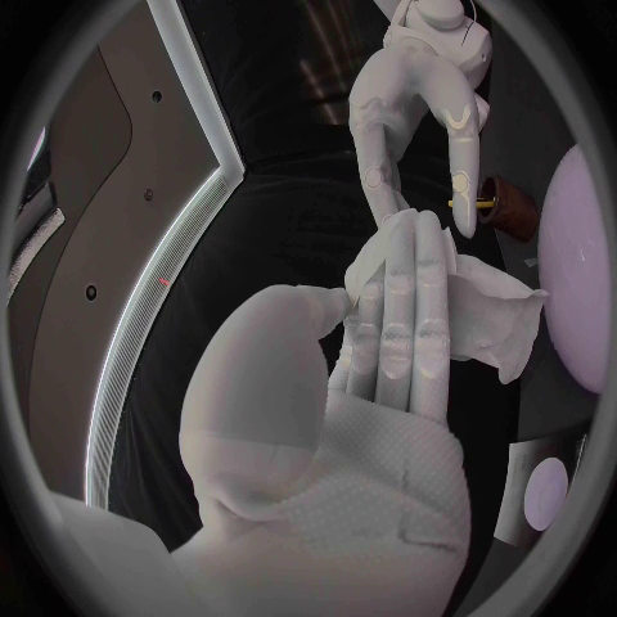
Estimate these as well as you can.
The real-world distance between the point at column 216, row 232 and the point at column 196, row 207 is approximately 9.6 inches.
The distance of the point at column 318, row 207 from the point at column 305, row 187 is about 8.2 inches.
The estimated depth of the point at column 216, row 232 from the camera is 41.8 inches.
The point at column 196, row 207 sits 40.3 inches from the camera.
